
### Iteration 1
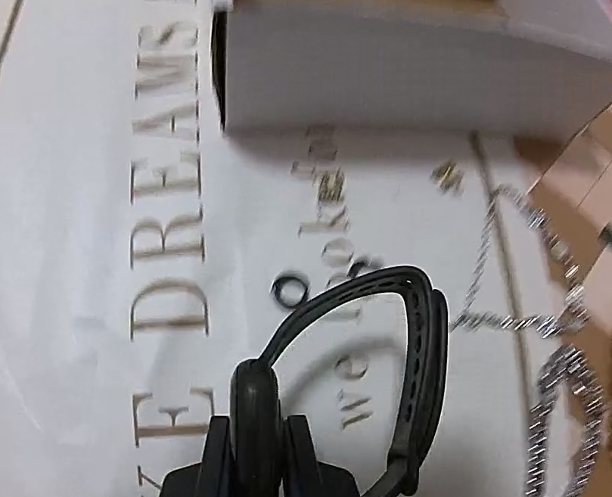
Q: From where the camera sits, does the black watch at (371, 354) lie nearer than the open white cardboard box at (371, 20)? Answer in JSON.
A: {"value": false}
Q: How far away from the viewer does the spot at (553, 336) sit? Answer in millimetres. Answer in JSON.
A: {"value_mm": 178}
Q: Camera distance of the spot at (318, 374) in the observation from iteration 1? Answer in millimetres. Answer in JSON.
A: {"value_mm": 157}

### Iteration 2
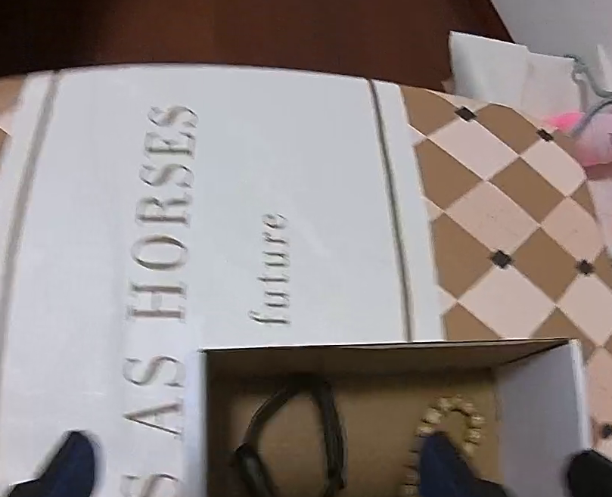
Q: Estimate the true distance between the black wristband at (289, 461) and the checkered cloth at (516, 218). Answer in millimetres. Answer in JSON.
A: {"value_mm": 223}

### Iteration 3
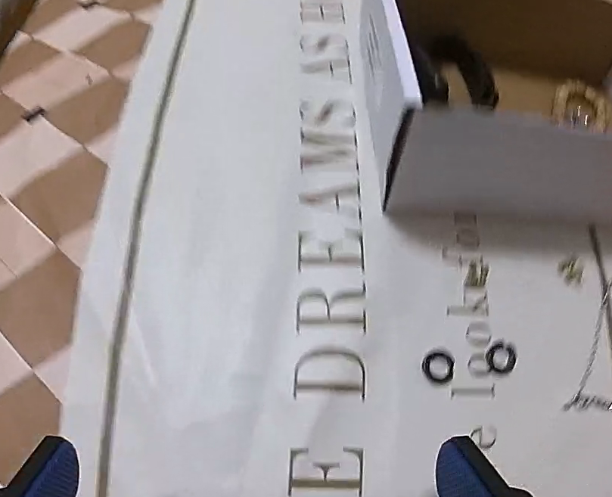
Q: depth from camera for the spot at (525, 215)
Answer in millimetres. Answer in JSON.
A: {"value_mm": 203}
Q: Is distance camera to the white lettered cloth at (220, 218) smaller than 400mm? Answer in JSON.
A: {"value": true}
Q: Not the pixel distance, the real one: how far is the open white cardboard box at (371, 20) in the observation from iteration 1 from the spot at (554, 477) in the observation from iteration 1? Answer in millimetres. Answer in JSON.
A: {"value_mm": 185}

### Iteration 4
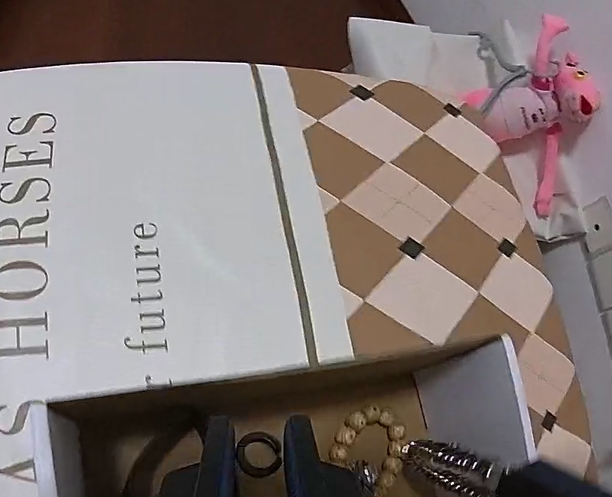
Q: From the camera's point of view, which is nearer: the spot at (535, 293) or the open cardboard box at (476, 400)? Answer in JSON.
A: {"value": "open cardboard box at (476, 400)"}
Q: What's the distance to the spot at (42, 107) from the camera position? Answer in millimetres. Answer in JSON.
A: {"value_mm": 228}
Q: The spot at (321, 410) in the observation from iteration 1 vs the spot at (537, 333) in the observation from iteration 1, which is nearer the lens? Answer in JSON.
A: {"value": "spot at (321, 410) in the observation from iteration 1"}
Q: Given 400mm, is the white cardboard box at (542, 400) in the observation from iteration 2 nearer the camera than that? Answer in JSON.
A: {"value": true}
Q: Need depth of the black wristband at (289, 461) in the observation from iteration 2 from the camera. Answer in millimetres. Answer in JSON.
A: {"value_mm": 210}
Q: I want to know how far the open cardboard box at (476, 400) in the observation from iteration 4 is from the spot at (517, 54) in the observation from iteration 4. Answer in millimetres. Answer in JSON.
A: {"value_mm": 757}
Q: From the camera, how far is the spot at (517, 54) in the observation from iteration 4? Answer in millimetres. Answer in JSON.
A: {"value_mm": 734}
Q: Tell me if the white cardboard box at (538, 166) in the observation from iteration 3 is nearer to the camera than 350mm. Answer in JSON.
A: {"value": true}
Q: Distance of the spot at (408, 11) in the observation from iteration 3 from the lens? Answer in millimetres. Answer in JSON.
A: {"value_mm": 230}
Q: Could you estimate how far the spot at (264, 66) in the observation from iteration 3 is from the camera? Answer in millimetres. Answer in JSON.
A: {"value_mm": 250}
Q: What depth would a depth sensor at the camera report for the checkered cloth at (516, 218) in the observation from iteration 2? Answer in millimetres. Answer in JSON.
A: {"value_mm": 306}
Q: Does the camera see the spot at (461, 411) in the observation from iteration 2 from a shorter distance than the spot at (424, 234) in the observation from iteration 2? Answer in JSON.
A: {"value": true}
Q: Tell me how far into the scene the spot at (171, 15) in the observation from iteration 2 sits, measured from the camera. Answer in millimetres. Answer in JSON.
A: {"value_mm": 940}
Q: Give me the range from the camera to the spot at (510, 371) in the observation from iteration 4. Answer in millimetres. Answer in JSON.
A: {"value_mm": 172}
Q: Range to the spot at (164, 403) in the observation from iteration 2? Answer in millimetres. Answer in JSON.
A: {"value_mm": 211}
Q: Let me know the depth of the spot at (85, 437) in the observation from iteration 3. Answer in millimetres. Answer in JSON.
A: {"value_mm": 158}
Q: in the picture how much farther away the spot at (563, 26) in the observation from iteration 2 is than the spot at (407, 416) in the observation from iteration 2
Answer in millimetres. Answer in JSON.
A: {"value_mm": 605}
